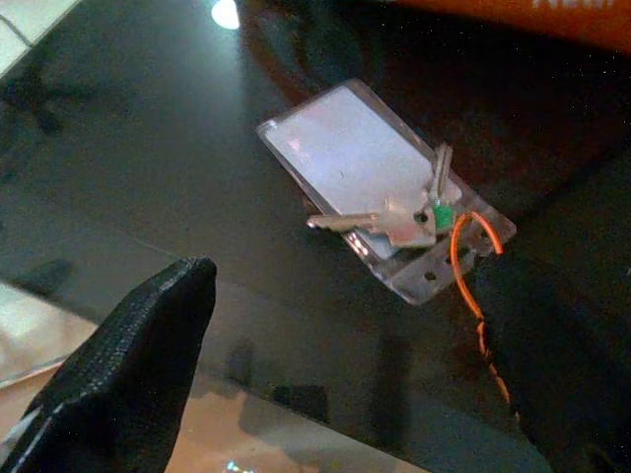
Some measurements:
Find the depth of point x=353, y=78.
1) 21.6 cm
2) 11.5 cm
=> 1
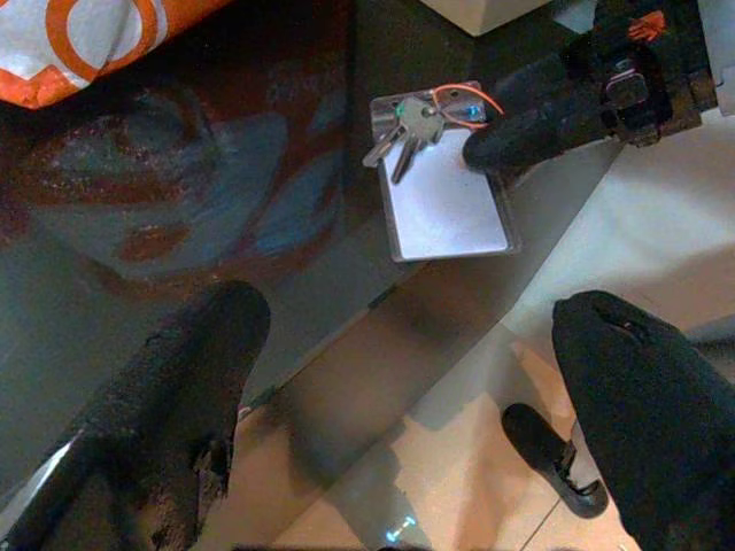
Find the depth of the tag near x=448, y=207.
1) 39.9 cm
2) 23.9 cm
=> 2
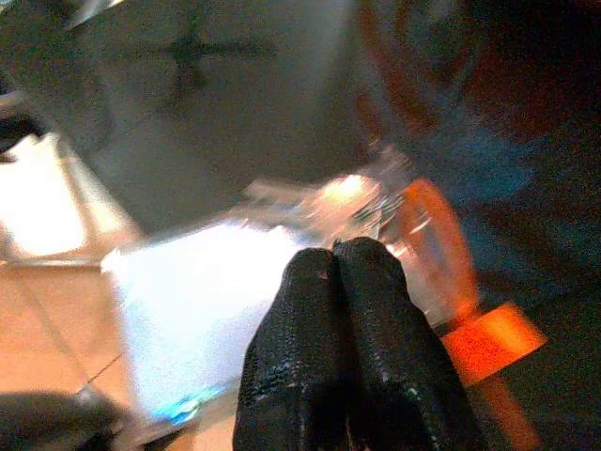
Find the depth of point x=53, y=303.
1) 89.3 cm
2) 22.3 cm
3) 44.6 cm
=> 1
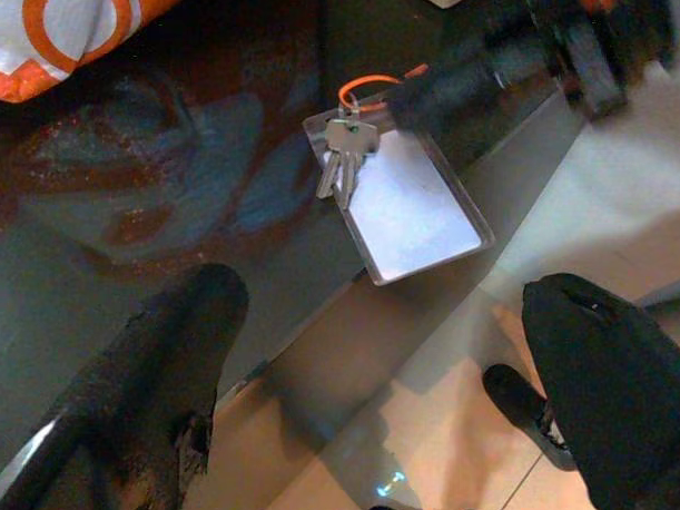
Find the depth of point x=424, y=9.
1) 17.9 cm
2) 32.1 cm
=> 2
